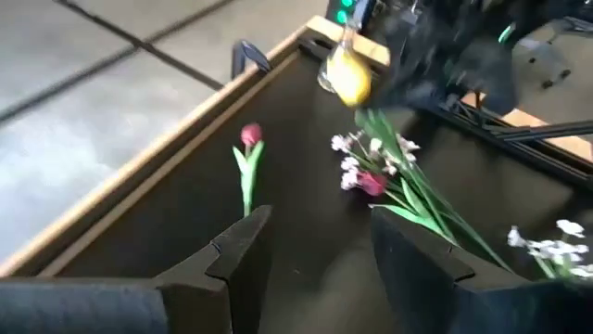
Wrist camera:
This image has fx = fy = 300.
Operator: how far the red tulip at (250, 137) from gripper fingers
Use m. A rough figure will do.
Robot: 0.41
